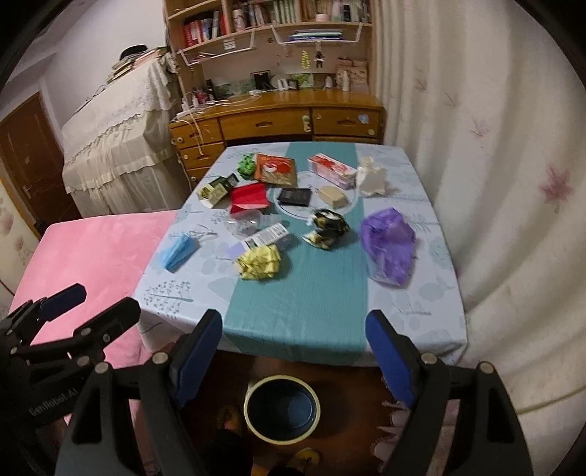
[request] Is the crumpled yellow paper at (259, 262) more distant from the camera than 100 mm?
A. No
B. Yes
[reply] B
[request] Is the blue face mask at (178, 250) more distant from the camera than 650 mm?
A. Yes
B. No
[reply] B
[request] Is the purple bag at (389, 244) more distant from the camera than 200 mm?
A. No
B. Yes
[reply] B
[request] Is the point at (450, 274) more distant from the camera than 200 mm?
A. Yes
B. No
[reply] A
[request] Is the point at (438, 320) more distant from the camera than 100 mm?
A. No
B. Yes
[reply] B
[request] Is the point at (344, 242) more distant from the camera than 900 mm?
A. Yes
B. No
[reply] B
